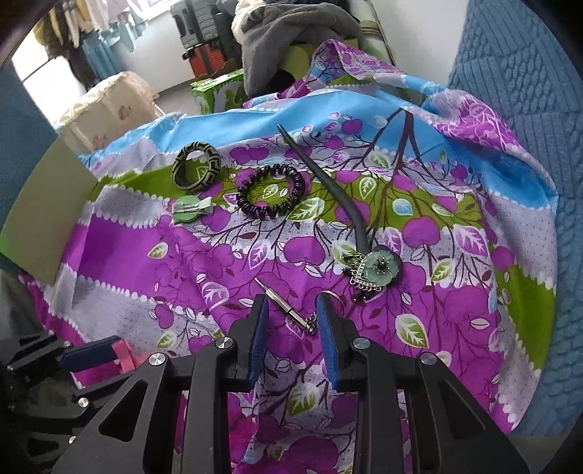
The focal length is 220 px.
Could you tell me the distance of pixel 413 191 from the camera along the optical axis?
138 millimetres

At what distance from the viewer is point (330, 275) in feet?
0.447

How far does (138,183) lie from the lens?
177mm

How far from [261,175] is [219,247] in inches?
2.77

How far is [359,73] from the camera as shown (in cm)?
30.0

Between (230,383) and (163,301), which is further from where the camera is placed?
(163,301)

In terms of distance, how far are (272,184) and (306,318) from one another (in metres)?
0.110

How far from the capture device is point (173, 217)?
0.536 feet

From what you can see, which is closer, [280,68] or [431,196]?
[431,196]

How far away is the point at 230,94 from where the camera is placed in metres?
0.582

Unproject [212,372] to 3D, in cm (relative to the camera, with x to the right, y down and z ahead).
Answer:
(-2.5, 4.2, 6.1)

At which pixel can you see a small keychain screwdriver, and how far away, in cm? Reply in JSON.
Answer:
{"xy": [282, 305], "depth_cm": 12.8}

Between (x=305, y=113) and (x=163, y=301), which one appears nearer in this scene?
(x=163, y=301)

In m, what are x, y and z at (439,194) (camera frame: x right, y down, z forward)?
(0.115, -0.038, 0.141)

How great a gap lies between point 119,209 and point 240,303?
0.514 ft

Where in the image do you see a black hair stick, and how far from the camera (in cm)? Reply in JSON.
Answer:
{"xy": [348, 204], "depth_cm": 15.1}

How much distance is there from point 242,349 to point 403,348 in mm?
90

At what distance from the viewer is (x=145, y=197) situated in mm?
182

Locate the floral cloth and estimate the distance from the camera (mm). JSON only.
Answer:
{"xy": [146, 233], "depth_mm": 166}

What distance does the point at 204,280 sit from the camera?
0.129 meters
